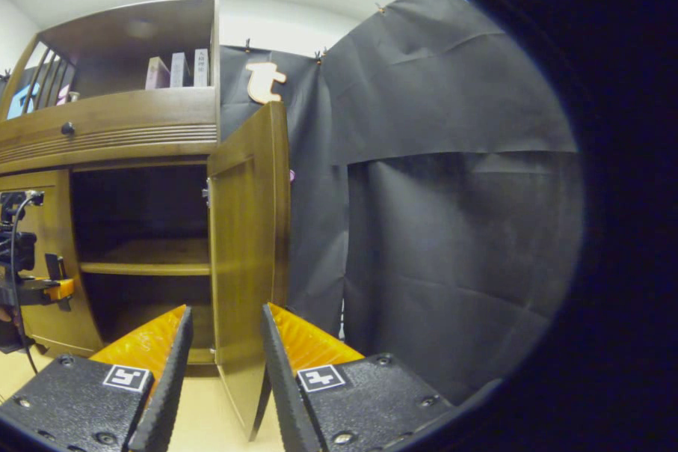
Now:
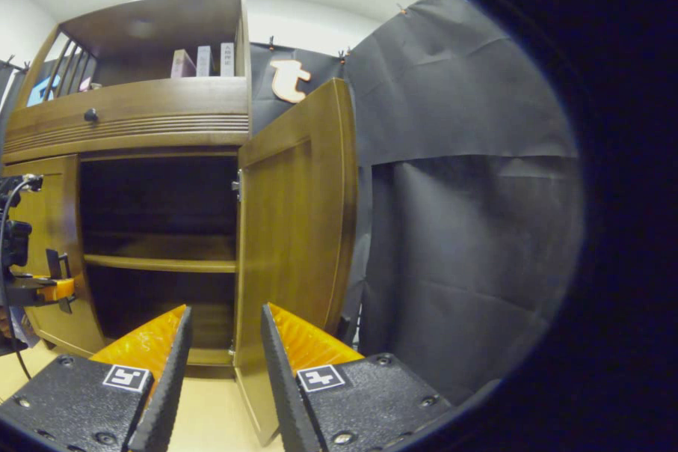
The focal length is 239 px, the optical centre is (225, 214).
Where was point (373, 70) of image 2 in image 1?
[348, 71]
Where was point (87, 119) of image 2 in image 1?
[64, 132]
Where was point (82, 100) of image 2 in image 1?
[60, 113]
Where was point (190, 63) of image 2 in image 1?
[165, 70]
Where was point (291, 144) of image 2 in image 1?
[241, 159]
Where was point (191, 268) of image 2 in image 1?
[169, 271]
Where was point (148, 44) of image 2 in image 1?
[125, 52]
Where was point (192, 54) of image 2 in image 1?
[167, 61]
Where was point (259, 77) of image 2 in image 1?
[235, 81]
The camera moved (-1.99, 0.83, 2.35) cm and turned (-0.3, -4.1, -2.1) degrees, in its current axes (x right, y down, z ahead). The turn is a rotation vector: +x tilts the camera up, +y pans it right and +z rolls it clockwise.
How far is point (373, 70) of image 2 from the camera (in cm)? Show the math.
Same point in image 1: (348, 71)
Lens distortion: too large to triangulate
Depth: about 77.9 cm
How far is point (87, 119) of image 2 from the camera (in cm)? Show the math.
Same point in image 1: (64, 132)
Lens distortion: too large to triangulate
Depth: about 35.7 cm
